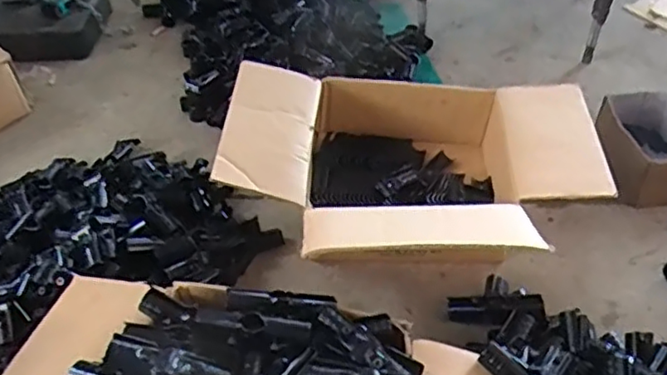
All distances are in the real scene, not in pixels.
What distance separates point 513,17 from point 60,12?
1121 millimetres

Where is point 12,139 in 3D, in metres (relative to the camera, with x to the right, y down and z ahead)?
(-0.649, -0.097, 1.283)

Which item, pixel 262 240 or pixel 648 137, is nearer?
pixel 262 240

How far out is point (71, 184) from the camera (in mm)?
1123

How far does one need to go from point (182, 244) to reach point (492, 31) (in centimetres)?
103.7

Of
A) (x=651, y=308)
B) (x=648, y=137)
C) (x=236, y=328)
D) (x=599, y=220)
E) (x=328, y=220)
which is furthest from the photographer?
(x=648, y=137)

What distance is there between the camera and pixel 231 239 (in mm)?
976

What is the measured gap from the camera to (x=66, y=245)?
0.878m

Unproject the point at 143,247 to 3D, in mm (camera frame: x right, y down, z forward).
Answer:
(-273, 87, 914)

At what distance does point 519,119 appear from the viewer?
102.6 cm

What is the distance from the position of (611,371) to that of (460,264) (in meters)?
0.297

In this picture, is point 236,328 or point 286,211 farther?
point 286,211

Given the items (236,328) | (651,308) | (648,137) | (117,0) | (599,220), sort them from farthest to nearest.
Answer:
(117,0) → (648,137) → (599,220) → (651,308) → (236,328)

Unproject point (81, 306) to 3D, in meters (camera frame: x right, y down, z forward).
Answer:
(-0.305, 0.144, 0.769)

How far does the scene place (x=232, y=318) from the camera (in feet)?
2.302

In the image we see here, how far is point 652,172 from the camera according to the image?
3.562ft

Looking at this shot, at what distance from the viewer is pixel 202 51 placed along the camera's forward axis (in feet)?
4.546

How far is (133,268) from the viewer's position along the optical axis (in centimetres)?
88.3

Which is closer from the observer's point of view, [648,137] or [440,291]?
[440,291]

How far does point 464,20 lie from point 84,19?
954 millimetres

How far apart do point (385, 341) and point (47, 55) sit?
124.8 cm

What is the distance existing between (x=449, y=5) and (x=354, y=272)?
3.366 ft

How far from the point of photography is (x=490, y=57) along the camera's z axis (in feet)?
4.862
